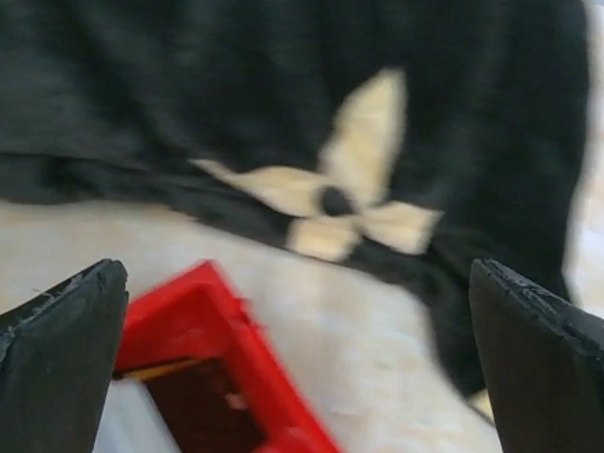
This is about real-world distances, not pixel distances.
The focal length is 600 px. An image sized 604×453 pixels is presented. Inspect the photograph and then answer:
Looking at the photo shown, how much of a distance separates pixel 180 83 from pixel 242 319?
11.2cm

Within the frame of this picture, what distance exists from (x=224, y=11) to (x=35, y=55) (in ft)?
0.272

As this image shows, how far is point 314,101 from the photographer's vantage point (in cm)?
26.3

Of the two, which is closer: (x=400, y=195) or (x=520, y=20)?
(x=520, y=20)

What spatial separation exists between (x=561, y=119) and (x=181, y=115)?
18.5cm

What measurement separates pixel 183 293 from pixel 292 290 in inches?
4.07

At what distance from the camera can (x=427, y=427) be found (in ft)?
1.151

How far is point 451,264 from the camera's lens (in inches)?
13.17

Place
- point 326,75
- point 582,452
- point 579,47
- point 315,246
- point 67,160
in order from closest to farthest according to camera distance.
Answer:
point 582,452 < point 326,75 < point 579,47 < point 67,160 < point 315,246

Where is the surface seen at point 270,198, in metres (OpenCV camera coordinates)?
(-0.017, -0.015, 0.310)

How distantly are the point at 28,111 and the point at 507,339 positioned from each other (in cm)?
23.4

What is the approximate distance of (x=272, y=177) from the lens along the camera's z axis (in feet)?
0.974

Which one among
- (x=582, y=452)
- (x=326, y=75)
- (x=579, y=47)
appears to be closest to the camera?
(x=582, y=452)

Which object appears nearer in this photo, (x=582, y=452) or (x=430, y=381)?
(x=582, y=452)

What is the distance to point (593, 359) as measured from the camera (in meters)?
0.089

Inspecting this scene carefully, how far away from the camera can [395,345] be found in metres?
0.368

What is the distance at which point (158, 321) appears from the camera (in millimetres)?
284

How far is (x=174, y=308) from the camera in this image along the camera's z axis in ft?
0.941

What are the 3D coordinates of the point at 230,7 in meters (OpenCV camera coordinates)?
(-0.029, -0.090, 0.240)

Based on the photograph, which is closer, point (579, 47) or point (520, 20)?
point (520, 20)

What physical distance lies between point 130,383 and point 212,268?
63mm

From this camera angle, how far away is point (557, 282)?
333 mm

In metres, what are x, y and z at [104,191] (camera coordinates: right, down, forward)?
(-0.113, -0.020, 0.340)
